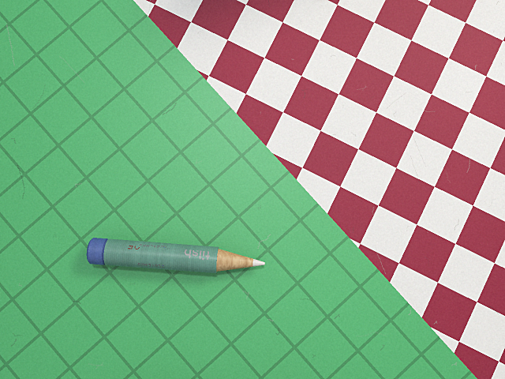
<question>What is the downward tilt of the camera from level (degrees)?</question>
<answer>85</answer>
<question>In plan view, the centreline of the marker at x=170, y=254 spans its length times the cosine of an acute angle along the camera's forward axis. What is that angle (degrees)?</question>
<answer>89</answer>
